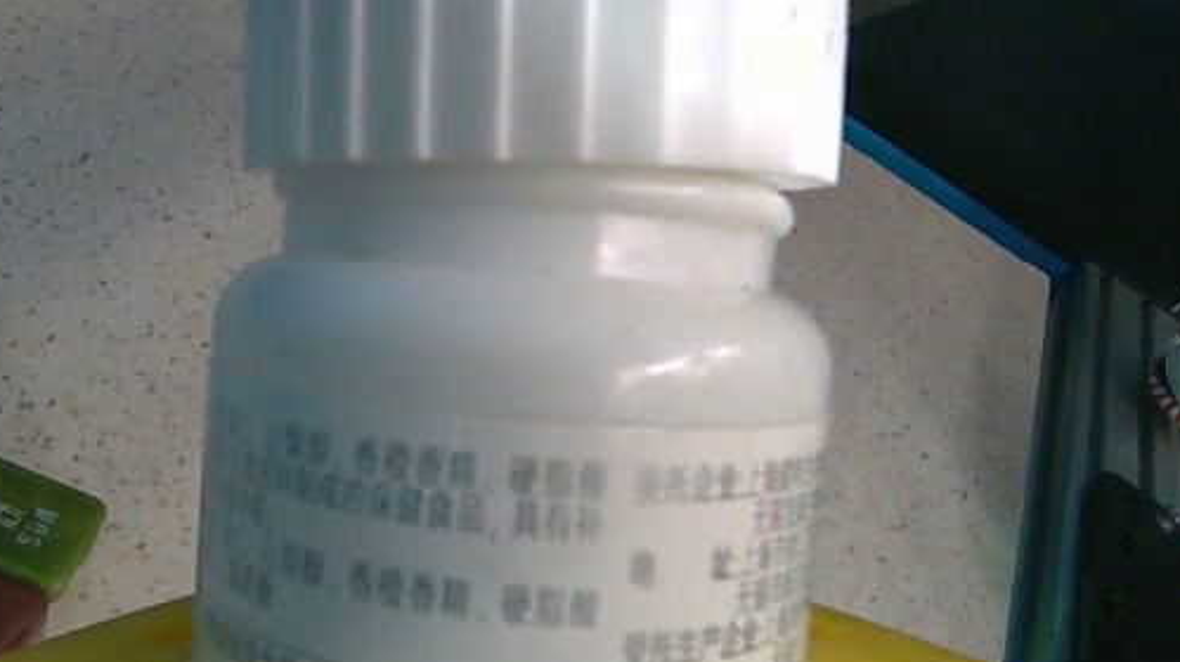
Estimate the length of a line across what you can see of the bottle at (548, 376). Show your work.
Actual size ≈ 3.8 cm
Opposite edges: (214, 355), (827, 395)
Apparent size = √((827 − 214)² + (395 − 355)²) = 614 px
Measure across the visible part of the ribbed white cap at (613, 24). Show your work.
Actual size ≈ 3.6 cm
Opposite edges: (250, 9), (845, 35)
Apparent size = √((845 − 250)² + (35 − 9)²) = 596 px
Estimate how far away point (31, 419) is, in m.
0.30
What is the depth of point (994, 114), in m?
0.60
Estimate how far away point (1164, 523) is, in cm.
44.7
